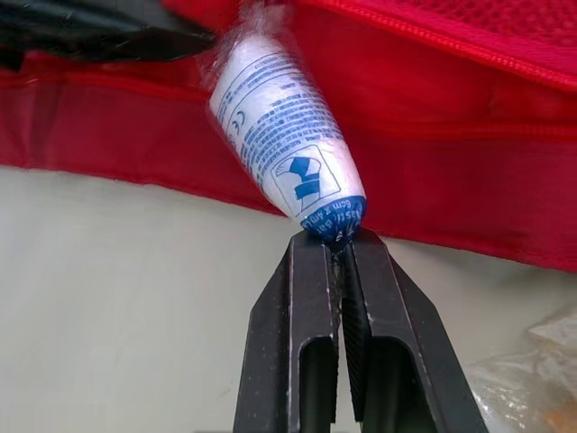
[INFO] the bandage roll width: 2.8 cm.
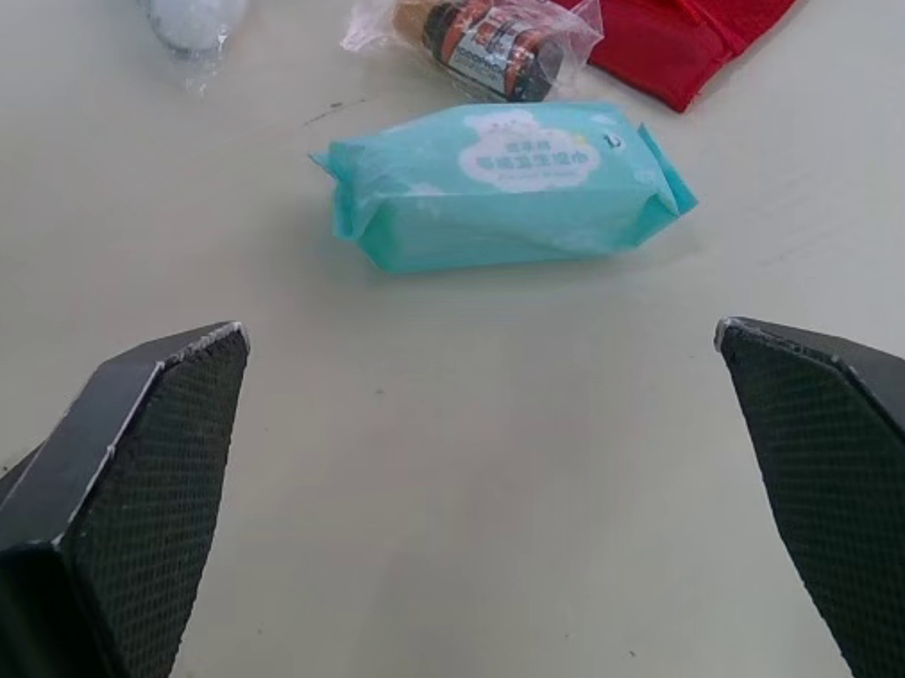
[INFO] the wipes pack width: 5.0 cm.
